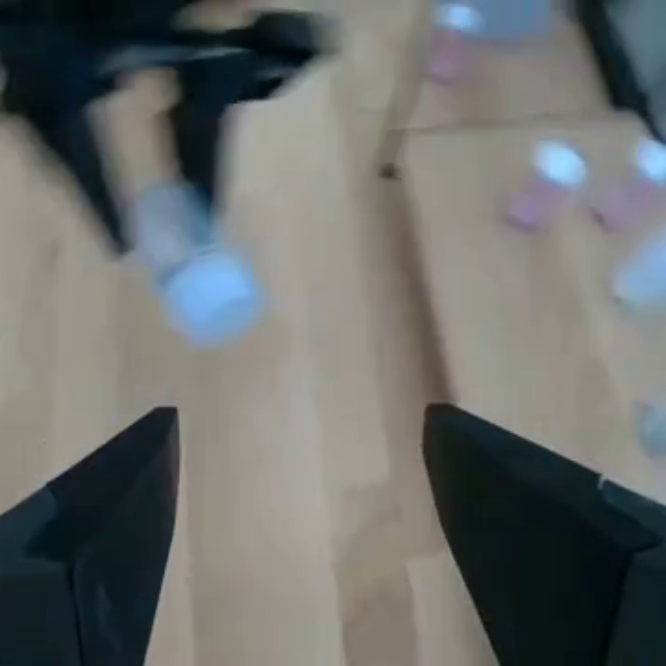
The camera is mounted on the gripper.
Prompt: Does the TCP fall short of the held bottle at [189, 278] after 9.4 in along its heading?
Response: No.

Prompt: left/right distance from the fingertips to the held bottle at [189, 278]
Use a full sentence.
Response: To line the gripper up with the held bottle at [189, 278], it needs to move 1.2 in left.

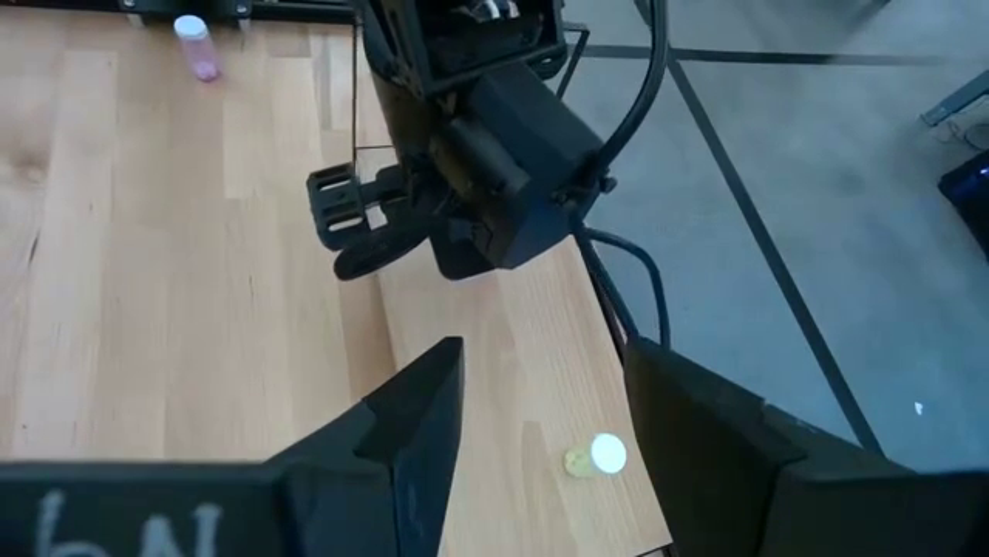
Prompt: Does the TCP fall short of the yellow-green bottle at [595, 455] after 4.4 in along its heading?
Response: Yes.

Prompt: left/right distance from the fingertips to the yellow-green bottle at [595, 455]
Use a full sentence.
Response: To line the gripper up with the yellow-green bottle at [595, 455], it needs to move 2.4 in right.

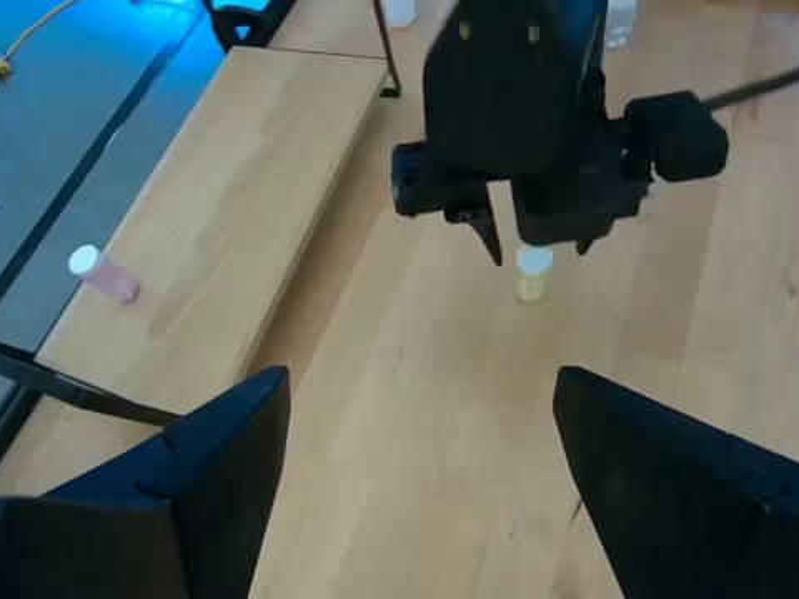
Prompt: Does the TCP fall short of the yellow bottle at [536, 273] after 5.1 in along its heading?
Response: Yes.

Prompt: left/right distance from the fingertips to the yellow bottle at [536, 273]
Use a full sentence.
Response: To line the gripper up with the yellow bottle at [536, 273], it needs to move 4.5 in right.

